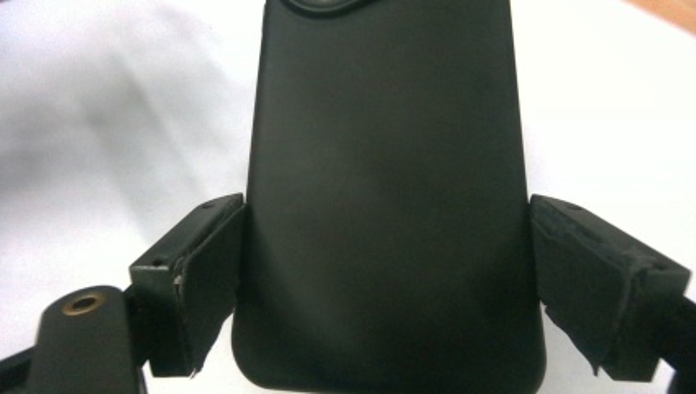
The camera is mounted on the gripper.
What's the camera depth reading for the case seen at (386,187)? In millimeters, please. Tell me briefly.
About 87 millimeters from the camera.
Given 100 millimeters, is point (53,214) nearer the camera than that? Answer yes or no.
No.
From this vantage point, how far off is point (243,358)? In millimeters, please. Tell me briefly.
Approximately 83 millimeters.
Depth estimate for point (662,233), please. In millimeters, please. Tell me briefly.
The depth is 191 millimeters.
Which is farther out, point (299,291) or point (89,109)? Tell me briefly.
Point (89,109).
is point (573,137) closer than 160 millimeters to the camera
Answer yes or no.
No.
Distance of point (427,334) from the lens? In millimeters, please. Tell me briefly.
The camera is 81 millimeters from point (427,334).
